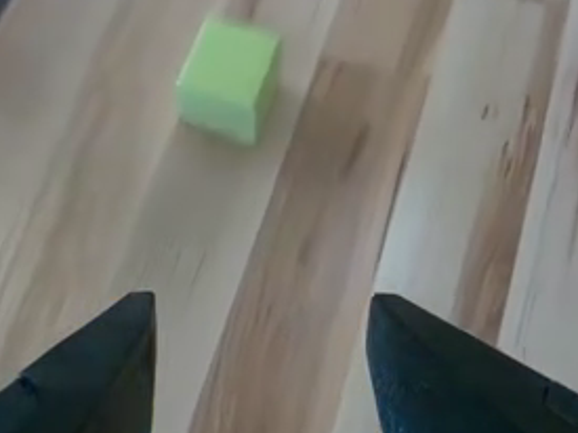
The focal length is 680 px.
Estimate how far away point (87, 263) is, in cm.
24.3
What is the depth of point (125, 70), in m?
0.27
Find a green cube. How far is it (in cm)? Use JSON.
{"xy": [228, 80], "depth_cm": 23.4}
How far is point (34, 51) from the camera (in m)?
0.28
